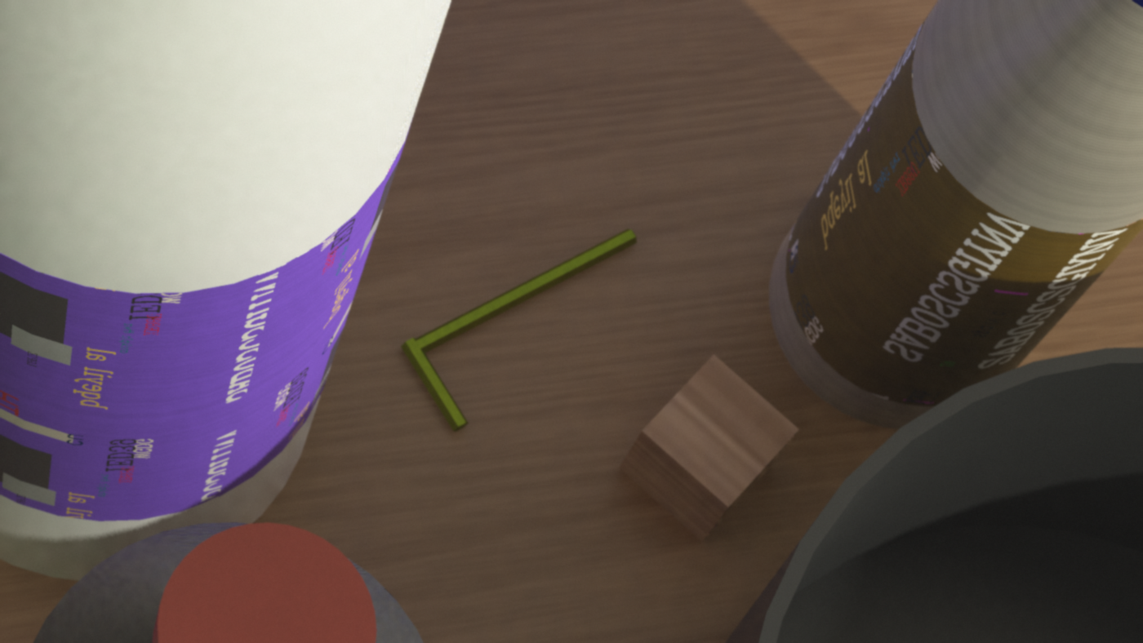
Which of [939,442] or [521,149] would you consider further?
[521,149]

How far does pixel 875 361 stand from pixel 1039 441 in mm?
45

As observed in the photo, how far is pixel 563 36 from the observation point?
68.4 cm

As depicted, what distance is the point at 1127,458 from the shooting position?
617 millimetres

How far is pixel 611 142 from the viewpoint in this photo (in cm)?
67.7

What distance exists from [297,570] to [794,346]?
9.71 inches

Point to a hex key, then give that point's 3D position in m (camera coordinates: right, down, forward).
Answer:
[493, 310], at (-0.016, -0.002, 0.654)

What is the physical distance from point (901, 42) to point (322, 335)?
206mm

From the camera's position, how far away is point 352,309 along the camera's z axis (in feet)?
2.14

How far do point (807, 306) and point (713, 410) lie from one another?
0.104 feet

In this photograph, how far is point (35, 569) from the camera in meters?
0.62

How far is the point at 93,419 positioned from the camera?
0.53 m

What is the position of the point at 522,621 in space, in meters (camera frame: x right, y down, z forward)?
(-0.010, 0.061, 0.634)

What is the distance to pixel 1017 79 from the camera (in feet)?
1.77

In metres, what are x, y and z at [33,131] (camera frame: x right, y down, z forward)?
(-0.074, -0.026, 0.432)

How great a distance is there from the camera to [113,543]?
1.960 ft

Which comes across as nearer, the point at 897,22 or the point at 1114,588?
the point at 1114,588

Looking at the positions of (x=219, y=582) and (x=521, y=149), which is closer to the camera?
(x=219, y=582)
